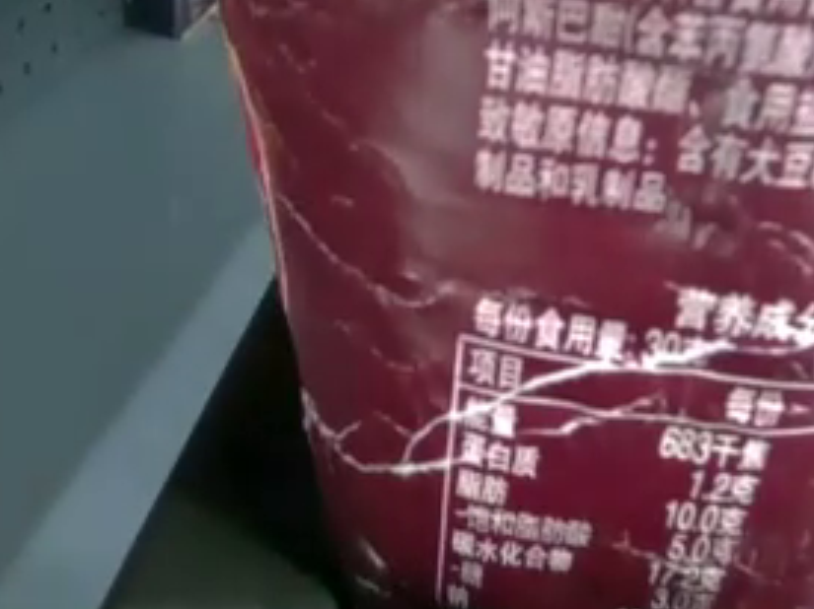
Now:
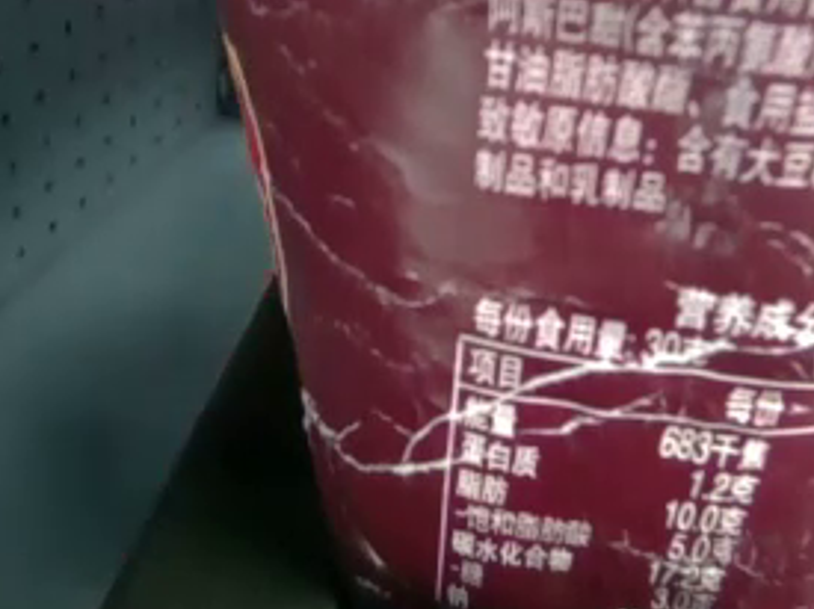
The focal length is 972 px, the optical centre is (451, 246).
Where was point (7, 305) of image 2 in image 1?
out of view
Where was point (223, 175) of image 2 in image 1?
[130, 87]
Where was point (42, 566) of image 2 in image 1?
out of view
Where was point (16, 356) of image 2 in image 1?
out of view
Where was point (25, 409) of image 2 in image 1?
out of view
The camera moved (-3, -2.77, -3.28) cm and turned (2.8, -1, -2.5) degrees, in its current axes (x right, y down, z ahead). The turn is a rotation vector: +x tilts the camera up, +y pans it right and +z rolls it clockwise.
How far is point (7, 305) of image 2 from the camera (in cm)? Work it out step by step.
Same point in image 1: out of view, so can't triangulate
Estimated depth: about 44.7 cm
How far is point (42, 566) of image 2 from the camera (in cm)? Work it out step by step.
Same point in image 1: out of view, so can't triangulate
Estimated depth: about 34.8 cm
